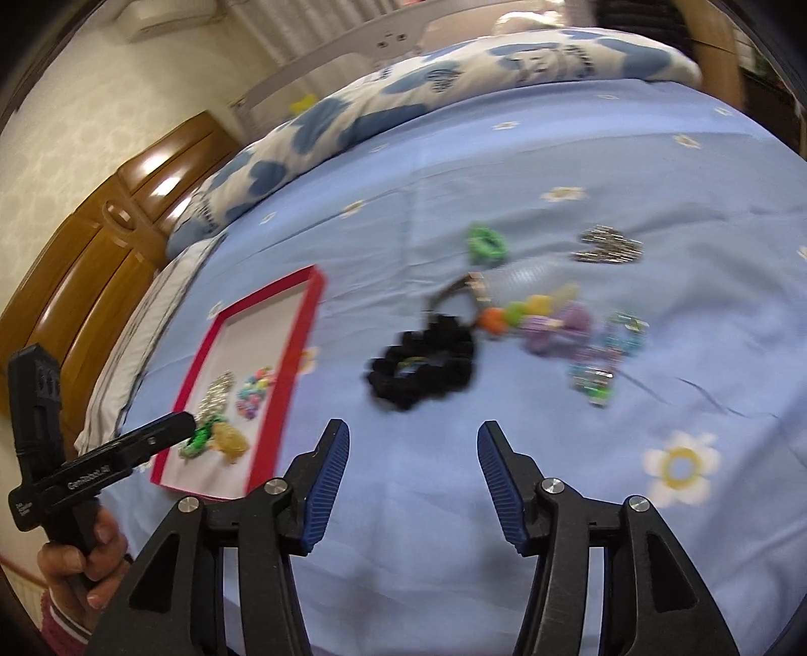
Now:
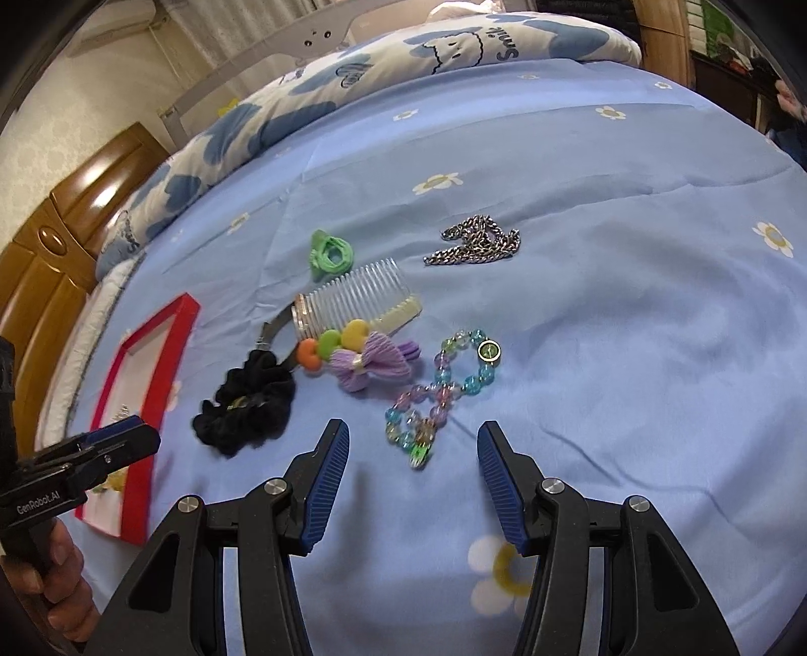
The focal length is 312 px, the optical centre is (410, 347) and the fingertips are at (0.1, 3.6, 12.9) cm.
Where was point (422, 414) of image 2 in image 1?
[598, 367]
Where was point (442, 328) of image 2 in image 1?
[602, 308]
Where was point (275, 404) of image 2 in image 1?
[467, 361]
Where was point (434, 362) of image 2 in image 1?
[600, 331]
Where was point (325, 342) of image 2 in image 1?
[509, 310]
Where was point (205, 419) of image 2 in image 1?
[380, 375]
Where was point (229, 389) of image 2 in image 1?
[401, 350]
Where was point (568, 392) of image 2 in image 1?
[691, 357]
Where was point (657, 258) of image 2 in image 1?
[737, 273]
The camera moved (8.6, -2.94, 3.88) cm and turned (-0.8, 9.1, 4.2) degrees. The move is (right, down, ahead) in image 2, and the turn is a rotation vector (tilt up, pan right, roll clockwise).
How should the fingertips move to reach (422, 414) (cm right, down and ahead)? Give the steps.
Same point in image 1: (598, 367)
Lens distortion: too large to triangulate
Depth by eye ≈ 15.0 cm
Right of the camera = (x - centre x) * depth / focal length = (422 - 410) * 15.0 / 312 = 0.6 cm
Down from the camera = (y - centre y) * depth / focal length = (414 - 347) * 15.0 / 312 = 3.2 cm
Offset = (right, down, depth) - fingertips = (0.6, 3.2, 15.0) - (0.1, 3.6, 12.9) = (0.5, -0.4, 2.1) cm
Would closing now pinch that exact spot? no
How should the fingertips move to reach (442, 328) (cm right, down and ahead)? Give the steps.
Same point in image 1: (602, 308)
Lens distortion: too large to triangulate
Depth by eye ≈ 17.7 cm
Right of the camera = (x - centre x) * depth / focal length = (442 - 410) * 17.7 / 312 = 1.8 cm
Down from the camera = (y - centre y) * depth / focal length = (328 - 347) * 17.7 / 312 = -1.1 cm
Offset = (right, down, depth) - fingertips = (1.8, -1.1, 17.7) - (0.1, 3.6, 12.9) = (1.7, -4.7, 4.8) cm
Would closing now pinch that exact spot? no
